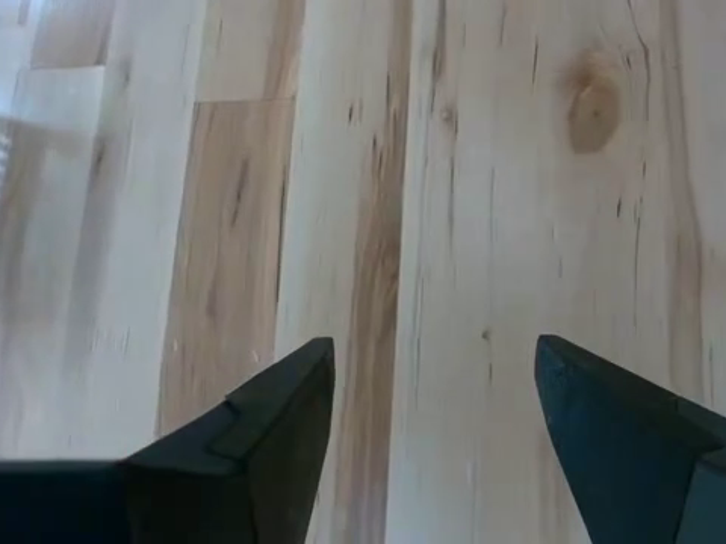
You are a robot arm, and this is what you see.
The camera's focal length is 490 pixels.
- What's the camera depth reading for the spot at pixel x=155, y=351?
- Approx. 19.1cm
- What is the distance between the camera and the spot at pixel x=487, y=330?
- Approx. 16.3cm
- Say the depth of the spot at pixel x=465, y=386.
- Approx. 16.2cm
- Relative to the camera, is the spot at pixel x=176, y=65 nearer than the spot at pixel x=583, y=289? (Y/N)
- N
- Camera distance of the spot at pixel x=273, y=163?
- Approx. 19.2cm
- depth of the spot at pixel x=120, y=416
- Approx. 18.9cm
